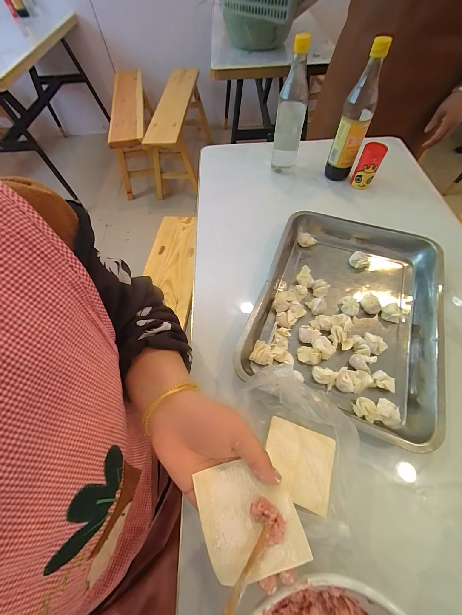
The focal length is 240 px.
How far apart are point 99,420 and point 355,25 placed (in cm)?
103.8

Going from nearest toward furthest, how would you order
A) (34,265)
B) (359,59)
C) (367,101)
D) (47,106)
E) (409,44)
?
(34,265)
(367,101)
(409,44)
(359,59)
(47,106)

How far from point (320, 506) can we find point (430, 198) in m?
0.619

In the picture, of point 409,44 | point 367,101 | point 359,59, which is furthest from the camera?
point 359,59

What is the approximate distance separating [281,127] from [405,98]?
1.193 ft

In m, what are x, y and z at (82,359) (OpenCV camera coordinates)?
(-0.119, 0.042, 0.189)

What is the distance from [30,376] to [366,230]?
1.781 ft

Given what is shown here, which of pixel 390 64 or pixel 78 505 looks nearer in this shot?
pixel 78 505

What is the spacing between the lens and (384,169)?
1.790 ft

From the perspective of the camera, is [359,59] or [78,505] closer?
[78,505]

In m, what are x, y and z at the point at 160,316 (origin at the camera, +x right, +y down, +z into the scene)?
(-0.100, 0.013, 0.334)

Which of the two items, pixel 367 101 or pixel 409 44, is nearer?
pixel 367 101

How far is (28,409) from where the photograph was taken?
152 millimetres

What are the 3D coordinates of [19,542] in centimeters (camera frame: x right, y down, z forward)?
(-13.1, 14.5, 14.7)

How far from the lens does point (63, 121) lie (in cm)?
152.4

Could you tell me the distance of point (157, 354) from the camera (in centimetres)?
27.7

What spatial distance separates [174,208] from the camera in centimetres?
156.4

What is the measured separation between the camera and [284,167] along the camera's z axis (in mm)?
609

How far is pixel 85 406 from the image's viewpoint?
0.623ft

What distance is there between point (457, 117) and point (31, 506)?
1.042m

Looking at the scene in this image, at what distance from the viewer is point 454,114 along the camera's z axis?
60.3 cm

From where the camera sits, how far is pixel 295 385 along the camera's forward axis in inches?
12.44

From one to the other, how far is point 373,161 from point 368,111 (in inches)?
3.55
